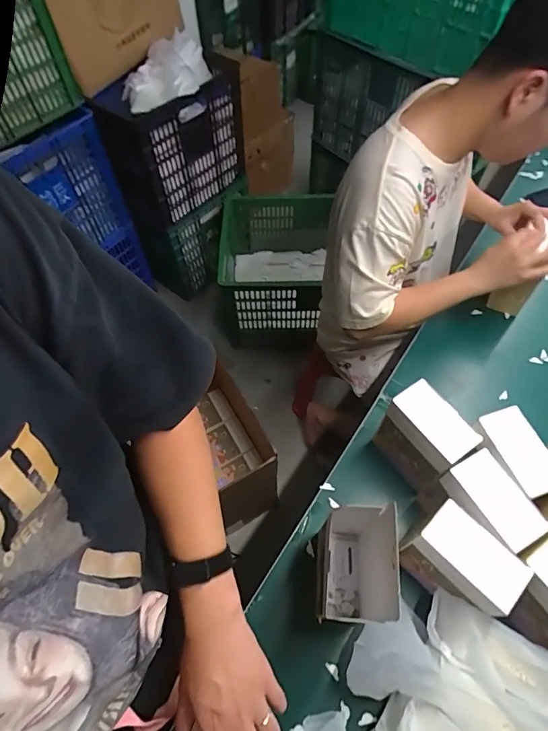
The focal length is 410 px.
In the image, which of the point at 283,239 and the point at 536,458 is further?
the point at 283,239

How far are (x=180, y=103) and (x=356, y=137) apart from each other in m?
0.716

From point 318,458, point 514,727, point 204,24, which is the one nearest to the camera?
point 514,727

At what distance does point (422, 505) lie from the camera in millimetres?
705

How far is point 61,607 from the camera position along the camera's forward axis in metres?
0.295

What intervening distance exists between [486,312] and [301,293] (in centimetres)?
66.1

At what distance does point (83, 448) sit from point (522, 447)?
1.825ft

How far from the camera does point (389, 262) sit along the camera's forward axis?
29.12 inches

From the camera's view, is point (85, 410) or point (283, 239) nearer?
point (85, 410)

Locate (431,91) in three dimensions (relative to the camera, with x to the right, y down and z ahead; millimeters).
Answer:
(295, -511, 768)

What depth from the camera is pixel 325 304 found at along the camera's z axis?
1.064m

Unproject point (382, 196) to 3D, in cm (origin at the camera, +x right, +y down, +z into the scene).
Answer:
(18.0, -28.1, 68.6)

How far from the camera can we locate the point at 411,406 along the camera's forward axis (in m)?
0.608

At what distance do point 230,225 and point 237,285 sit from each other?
16.93 inches

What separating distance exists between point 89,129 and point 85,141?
0.177ft

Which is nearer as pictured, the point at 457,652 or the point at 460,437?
the point at 457,652

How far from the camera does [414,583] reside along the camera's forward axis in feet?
2.059

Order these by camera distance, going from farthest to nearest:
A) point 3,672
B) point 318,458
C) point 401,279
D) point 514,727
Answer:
point 318,458 > point 401,279 > point 514,727 > point 3,672

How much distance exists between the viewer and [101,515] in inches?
13.41

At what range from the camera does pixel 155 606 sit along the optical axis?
0.386 meters

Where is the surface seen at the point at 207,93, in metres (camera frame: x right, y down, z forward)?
(-0.216, -0.884, 1.338)

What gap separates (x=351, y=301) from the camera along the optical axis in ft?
2.557

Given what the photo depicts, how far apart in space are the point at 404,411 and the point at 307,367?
986 millimetres
